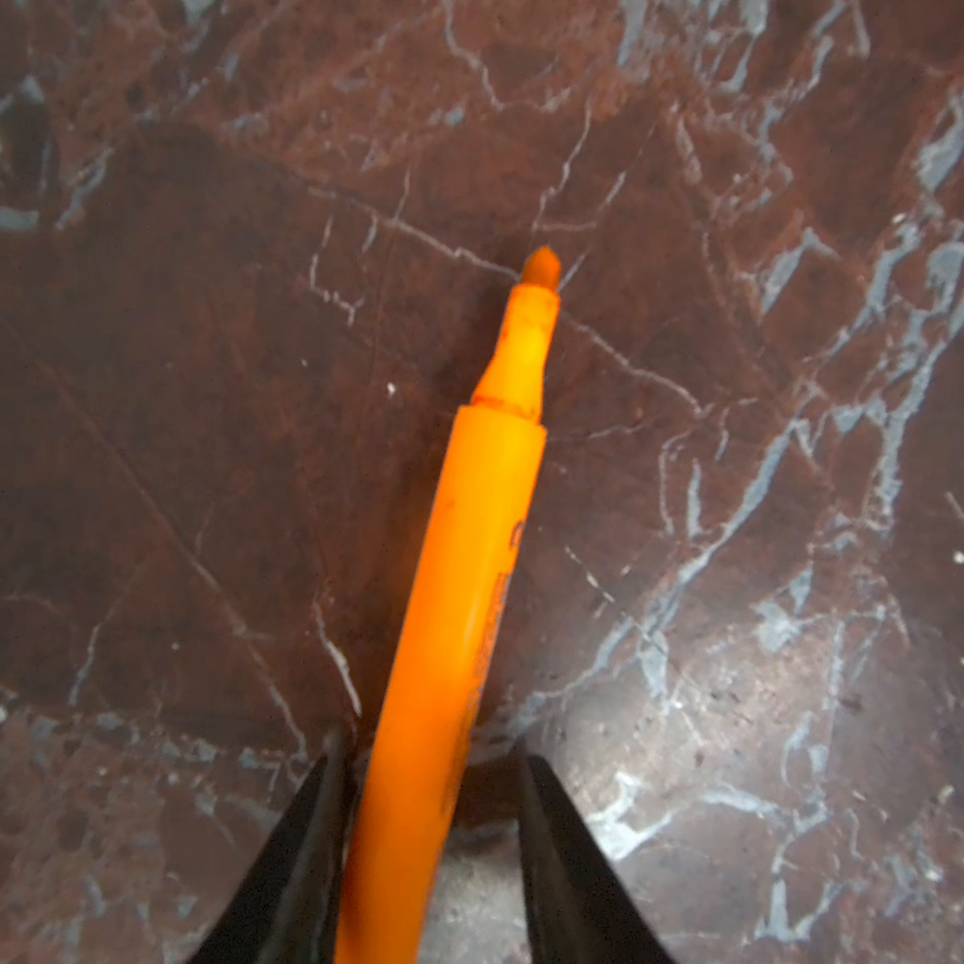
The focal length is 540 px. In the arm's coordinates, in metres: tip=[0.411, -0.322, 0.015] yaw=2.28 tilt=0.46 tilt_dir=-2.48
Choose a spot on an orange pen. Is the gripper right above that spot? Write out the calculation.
Orange pen: at (492, 463)
Where the gripper would land: (429, 792)
Gap right in the picture ~ 0.010 m
Gap up in the picture ~ 0.053 m
Picture right, in the arm's axes = (cos(yaw), sin(yaw)) = (cos(2.28), sin(2.28)) = (-0.651, 0.759)
Picture up, in the arm's axes = (-sin(yaw), cos(yaw)) = (-0.759, -0.651)
Move = gap right * picture right + gap up * picture up = 0.010 * (-0.651, 0.759) + 0.053 * (-0.759, -0.651) = (-0.047, -0.027) m
Goal = tip + move = (0.411, -0.322) + (-0.047, -0.027) = (0.364, -0.349) m
Length of the move = sqrt((-0.047)**2 + (-0.027)**2) = 0.054 m
Lined up (within 0.02 m)? 0.054 >= 0.02, so no
